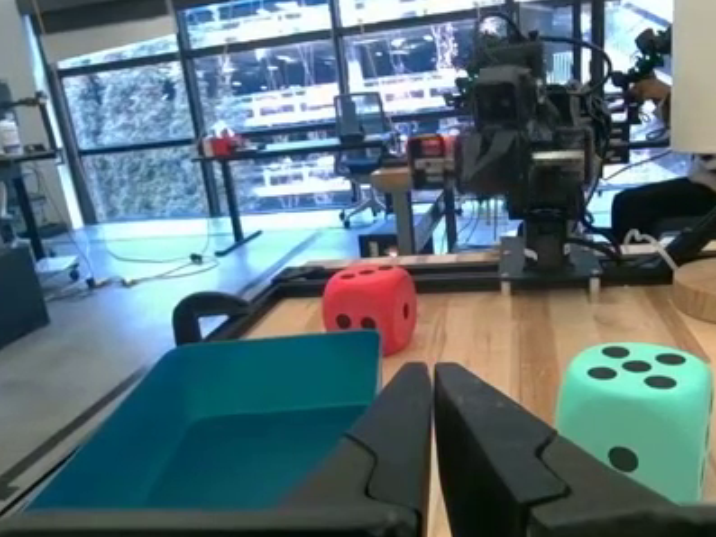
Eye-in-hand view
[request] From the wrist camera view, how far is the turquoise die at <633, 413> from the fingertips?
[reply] 26.2 centimeters away.
